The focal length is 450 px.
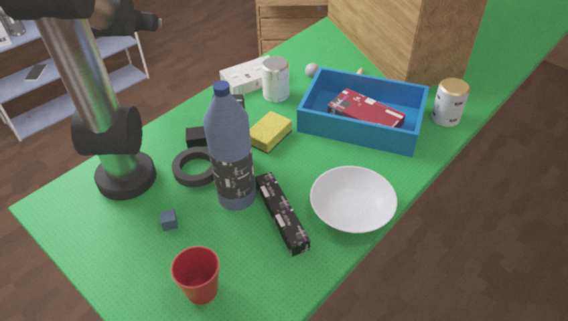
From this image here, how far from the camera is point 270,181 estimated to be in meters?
1.02

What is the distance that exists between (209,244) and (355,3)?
34.81 inches

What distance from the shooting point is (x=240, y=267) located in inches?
35.79

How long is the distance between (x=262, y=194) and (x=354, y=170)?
8.61 inches

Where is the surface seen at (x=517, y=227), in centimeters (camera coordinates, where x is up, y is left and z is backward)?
(-29.9, -104.8, -203.4)

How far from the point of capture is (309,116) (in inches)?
44.76

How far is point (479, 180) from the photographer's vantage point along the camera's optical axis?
2233 millimetres

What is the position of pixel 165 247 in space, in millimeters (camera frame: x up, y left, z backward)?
(-181, 247, -946)

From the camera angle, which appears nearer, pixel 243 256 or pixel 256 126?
pixel 243 256

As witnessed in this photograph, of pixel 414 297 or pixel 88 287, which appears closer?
pixel 88 287

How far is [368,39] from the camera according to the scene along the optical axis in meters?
1.39

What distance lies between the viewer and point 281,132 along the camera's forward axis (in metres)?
1.14

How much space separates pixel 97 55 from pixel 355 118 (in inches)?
24.88

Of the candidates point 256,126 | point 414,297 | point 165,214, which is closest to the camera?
point 165,214

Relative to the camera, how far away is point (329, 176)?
1.03 meters

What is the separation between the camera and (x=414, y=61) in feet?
3.99

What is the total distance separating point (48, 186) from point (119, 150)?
0.26m

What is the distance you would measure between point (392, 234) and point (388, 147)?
996mm

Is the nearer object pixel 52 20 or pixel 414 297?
pixel 52 20

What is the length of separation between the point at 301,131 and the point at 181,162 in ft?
1.04

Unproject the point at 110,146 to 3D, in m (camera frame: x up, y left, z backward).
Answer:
(0.030, 0.356, -0.932)

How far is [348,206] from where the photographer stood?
1006 mm

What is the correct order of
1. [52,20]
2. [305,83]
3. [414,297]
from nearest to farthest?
[52,20] → [305,83] → [414,297]
